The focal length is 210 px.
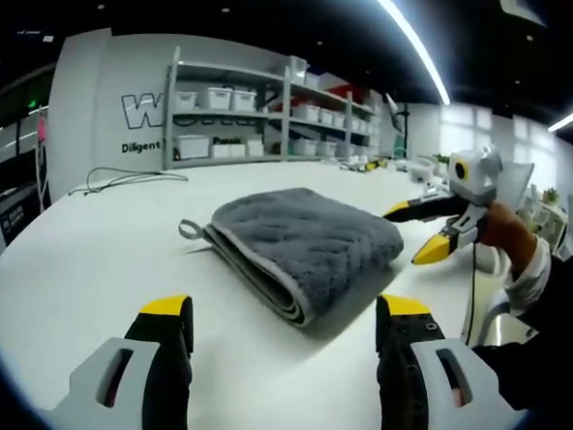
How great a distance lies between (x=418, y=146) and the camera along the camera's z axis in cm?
485.4

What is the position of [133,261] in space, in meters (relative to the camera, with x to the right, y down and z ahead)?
(-0.191, 0.059, 0.201)

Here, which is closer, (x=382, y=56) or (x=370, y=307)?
(x=370, y=307)

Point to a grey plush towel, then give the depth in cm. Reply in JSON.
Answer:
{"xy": [299, 243], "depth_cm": 16.7}

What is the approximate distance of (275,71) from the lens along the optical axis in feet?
9.400

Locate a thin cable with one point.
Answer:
(125, 178)

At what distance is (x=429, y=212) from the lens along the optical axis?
0.263 metres

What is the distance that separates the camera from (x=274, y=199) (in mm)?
254

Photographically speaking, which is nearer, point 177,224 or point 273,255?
point 273,255

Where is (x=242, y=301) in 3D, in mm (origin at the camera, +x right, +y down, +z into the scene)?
(-39, 77, 170)

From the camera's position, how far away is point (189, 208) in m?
0.402

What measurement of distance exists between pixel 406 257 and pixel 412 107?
6.563m

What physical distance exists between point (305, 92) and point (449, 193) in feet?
10.798

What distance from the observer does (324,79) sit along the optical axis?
3.612 m

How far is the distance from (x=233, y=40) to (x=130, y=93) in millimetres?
1718

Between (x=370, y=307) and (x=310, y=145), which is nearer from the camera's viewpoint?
(x=370, y=307)

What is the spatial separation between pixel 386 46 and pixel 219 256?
3.882 meters

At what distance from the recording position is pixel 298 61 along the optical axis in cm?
245.3

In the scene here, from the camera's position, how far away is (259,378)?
100 millimetres

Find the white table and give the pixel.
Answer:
(77,258)
